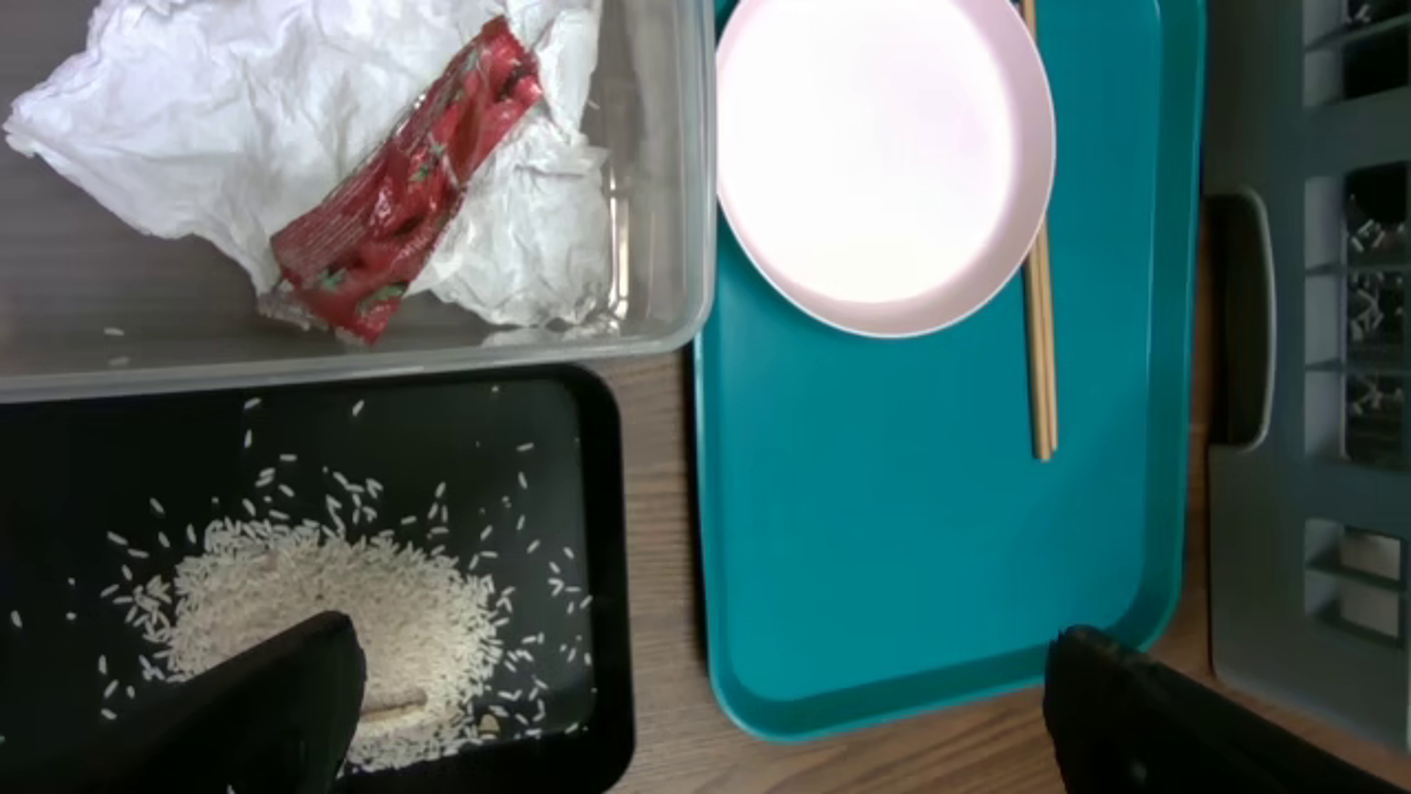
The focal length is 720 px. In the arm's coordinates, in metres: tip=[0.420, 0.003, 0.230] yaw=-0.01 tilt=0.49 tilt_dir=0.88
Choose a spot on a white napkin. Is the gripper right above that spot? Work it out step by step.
White napkin: at (223, 106)
Spot straight below the gripper: (536, 433)
Offset right in the image ~ -0.110 m
Offset up in the image ~ 0.124 m
Image right, in the arm's axes = (cos(yaw), sin(yaw)) = (cos(-0.01), sin(-0.01)) = (1.000, -0.010)
Image up, in the arm's axes = (-sin(yaw), cos(yaw)) = (0.010, 1.000)
Move = offset right * image right + offset up * image up = -0.110 * (1.000, -0.010) + 0.124 * (0.010, 1.000) = (-0.109, 0.125) m
Goal = tip + move = (0.420, 0.003) + (-0.109, 0.125) = (0.311, 0.128) m
Distance to move = sqrt((-0.109)**2 + 0.125**2) = 0.166 m
Lined up (within 0.02 m)? 0.166 >= 0.02, so no
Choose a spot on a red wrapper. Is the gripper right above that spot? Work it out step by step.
Red wrapper: at (356, 250)
Spot straight below the gripper: (536, 433)
Offset right in the image ~ -0.064 m
Offset up in the image ~ 0.071 m
Image right, in the arm's axes = (cos(yaw), sin(yaw)) = (cos(-0.01), sin(-0.01)) = (1.000, -0.010)
Image up, in the arm's axes = (-sin(yaw), cos(yaw)) = (0.010, 1.000)
Move = offset right * image right + offset up * image up = -0.064 * (1.000, -0.010) + 0.071 * (0.010, 1.000) = (-0.063, 0.072) m
Goal = tip + move = (0.420, 0.003) + (-0.063, 0.072) = (0.357, 0.075) m
Distance to move = sqrt((-0.063)**2 + 0.072**2) = 0.096 m
Lined up (within 0.02 m)? 0.096 >= 0.02, so no
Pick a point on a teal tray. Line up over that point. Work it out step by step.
Teal tray: at (909, 550)
Spot straight below the gripper: (536, 433)
Offset right in the image ~ 0.196 m
Offset up in the image ~ -0.070 m
Image right, in the arm's axes = (cos(yaw), sin(yaw)) = (cos(-0.01), sin(-0.01)) = (1.000, -0.010)
Image up, in the arm's axes = (-sin(yaw), cos(yaw)) = (0.010, 1.000)
Move = offset right * image right + offset up * image up = 0.196 * (1.000, -0.010) + (-0.070) * (0.010, 1.000) = (0.195, -0.072) m
Goal = tip + move = (0.420, 0.003) + (0.195, -0.072) = (0.615, -0.069) m
Distance to move = sqrt(0.195**2 + (-0.072)**2) = 0.208 m
Lined up already (within 0.02 m)? 0.208 >= 0.02, so no
